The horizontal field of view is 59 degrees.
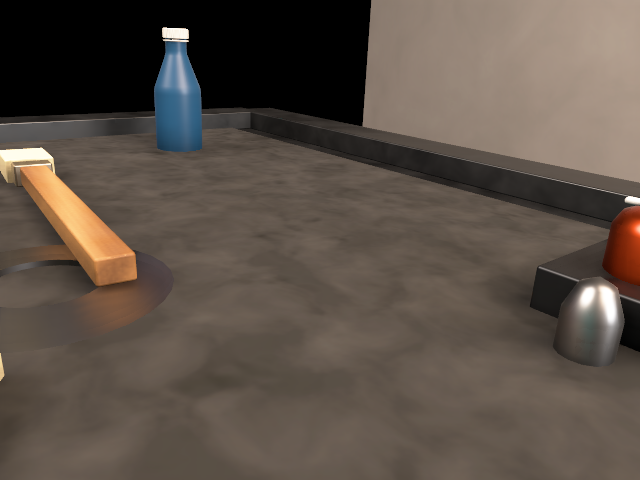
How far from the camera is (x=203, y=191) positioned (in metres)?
0.554

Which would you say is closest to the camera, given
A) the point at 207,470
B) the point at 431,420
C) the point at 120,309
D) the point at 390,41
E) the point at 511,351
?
the point at 207,470

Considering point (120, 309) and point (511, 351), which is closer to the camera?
point (511, 351)

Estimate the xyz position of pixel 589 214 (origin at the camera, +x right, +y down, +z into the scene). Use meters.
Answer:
(0.268, -0.025, 0.558)

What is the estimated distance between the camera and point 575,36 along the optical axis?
6.365ft

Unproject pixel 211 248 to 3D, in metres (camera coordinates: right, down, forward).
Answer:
(-0.079, 0.006, 0.407)

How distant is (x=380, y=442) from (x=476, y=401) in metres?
0.053

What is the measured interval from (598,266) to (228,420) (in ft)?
0.770

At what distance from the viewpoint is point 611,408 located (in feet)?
0.802

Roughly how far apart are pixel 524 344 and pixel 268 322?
136 mm

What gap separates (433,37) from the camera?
2.396 m

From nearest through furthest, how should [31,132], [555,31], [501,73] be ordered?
1. [31,132]
2. [555,31]
3. [501,73]

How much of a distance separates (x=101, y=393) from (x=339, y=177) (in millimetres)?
438

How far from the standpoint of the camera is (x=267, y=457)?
8.12 inches

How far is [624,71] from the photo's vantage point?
1840mm

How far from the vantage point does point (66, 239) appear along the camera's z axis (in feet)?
1.250

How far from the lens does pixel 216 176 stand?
2.021 feet

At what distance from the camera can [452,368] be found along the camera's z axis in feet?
0.883

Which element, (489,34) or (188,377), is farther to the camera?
(489,34)

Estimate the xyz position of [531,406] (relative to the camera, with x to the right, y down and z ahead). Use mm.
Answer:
(92, 72, 243)

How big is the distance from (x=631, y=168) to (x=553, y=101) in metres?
0.366

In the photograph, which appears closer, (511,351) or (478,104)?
(511,351)

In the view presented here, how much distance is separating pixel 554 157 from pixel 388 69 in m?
0.917
